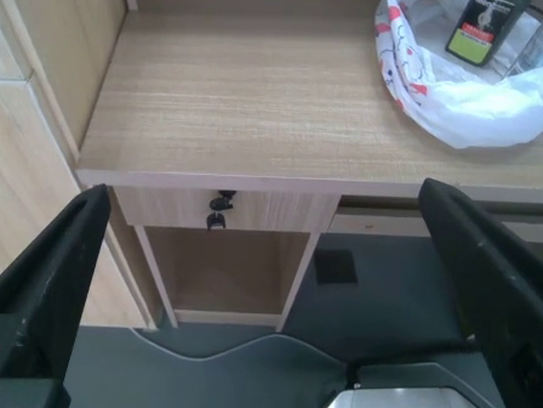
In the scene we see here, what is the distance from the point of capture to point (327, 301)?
3.757 feet

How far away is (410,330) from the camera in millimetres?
1127

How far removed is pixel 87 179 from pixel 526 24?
61.6 centimetres

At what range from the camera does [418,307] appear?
46.01 inches

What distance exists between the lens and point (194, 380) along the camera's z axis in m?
0.981

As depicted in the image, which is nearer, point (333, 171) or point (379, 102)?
point (333, 171)

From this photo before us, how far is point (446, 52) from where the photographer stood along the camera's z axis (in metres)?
0.619

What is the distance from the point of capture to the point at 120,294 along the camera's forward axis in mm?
772

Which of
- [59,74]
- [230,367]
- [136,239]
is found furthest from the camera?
[230,367]

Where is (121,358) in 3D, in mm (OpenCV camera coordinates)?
(-386, 399, 989)

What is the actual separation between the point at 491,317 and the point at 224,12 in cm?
64.1

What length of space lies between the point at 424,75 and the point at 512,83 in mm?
127

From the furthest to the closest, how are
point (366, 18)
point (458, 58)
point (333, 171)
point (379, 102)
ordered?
point (366, 18) > point (458, 58) > point (379, 102) > point (333, 171)

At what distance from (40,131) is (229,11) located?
1.236 ft

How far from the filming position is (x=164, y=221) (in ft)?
1.810

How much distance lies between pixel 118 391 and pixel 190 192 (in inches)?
28.28

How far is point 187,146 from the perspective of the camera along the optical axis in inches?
18.39

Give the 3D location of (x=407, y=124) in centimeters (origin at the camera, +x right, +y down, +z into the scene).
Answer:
(16.8, -9.8, 53.0)

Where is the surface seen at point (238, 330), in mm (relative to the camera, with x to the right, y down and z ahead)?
(-92, 341, 1069)

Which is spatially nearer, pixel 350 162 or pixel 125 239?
pixel 350 162

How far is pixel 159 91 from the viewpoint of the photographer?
20.31 inches

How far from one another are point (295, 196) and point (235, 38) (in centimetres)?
26.5

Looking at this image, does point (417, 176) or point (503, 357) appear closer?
point (503, 357)
